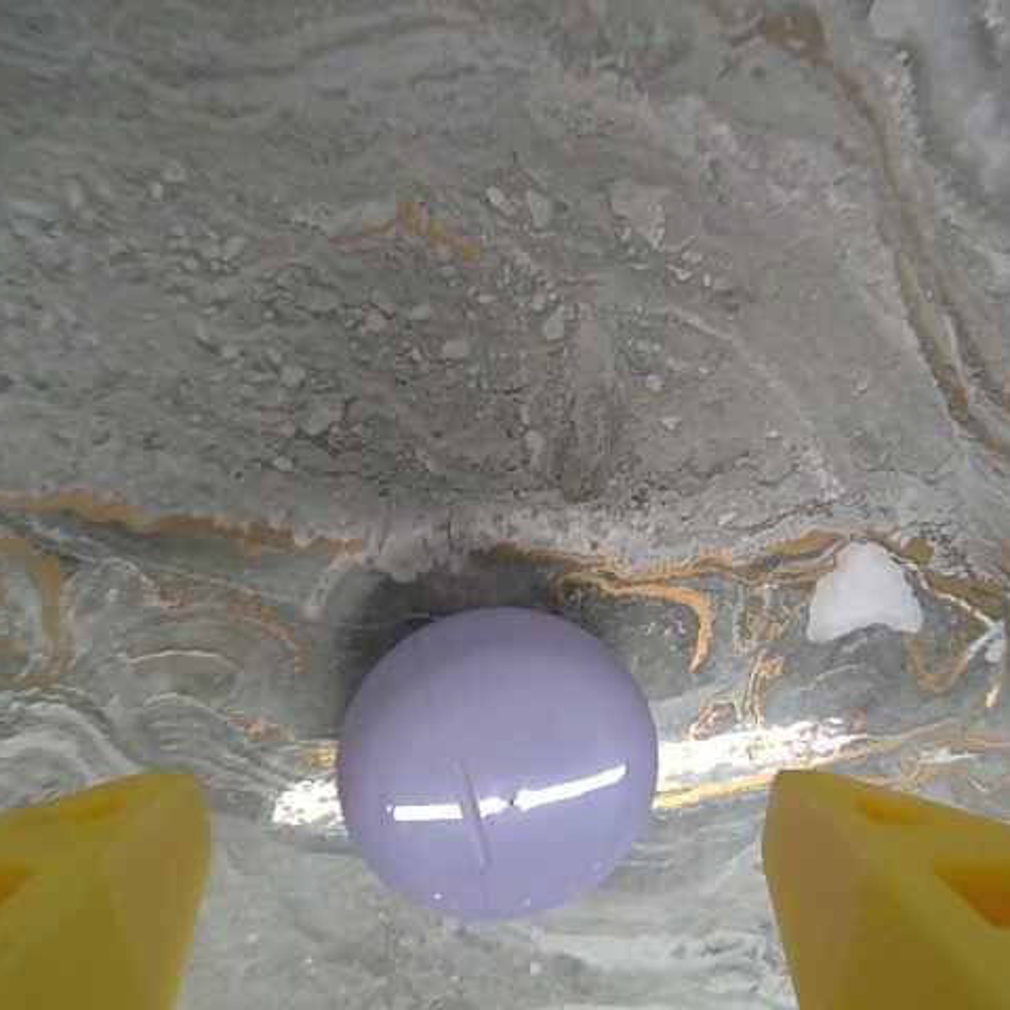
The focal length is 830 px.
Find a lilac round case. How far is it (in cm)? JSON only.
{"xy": [499, 764], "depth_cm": 11.8}
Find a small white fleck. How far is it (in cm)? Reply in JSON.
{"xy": [863, 596], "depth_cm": 14.6}
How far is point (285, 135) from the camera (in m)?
0.118
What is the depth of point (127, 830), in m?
0.073
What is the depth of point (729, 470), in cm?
13.8
